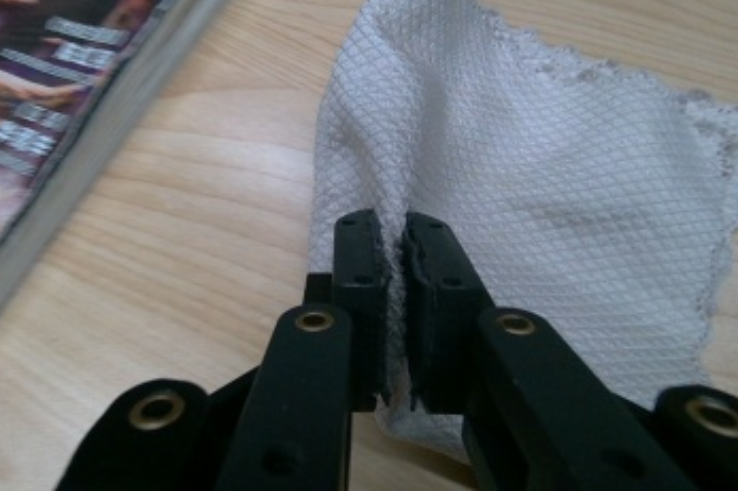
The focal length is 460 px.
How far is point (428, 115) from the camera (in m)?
0.113
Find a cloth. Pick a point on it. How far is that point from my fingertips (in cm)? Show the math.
Where the fingertips would meet: at (386, 262), depth ~ 11.2 cm
Cloth: at (558, 173), depth ~ 11.9 cm
Forward = object depth - fingertip depth = 11.9 - 11.2 = 0.7 cm
Right of the fingertips ~ 4.5 cm
Down from the fingertips ~ -2.3 cm
Distance = sqrt(forward**2 + right**2 + down**2) = sqrt(0.7**2 + 4.5**2 + (-2.3)**2) = 5.1 cm
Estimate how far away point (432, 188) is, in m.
0.114
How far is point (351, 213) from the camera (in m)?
0.099
